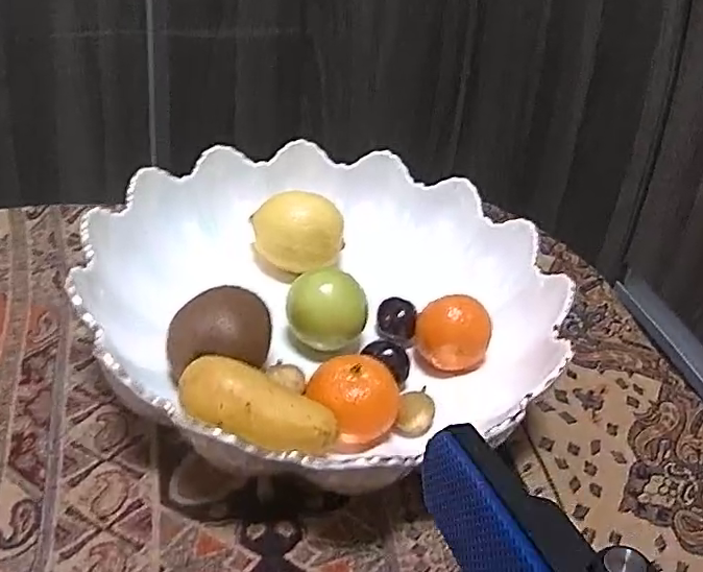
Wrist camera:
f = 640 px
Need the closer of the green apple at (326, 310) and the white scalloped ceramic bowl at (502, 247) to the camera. green apple
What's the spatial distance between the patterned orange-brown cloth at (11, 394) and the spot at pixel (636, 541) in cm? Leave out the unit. 34.6
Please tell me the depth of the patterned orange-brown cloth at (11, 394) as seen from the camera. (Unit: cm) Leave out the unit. 30.9
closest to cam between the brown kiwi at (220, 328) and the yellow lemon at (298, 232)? brown kiwi
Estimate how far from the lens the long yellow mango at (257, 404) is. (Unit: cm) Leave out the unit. 27.2
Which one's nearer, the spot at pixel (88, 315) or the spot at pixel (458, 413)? spot at pixel (88, 315)
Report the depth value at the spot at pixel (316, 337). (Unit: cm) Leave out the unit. 35.8
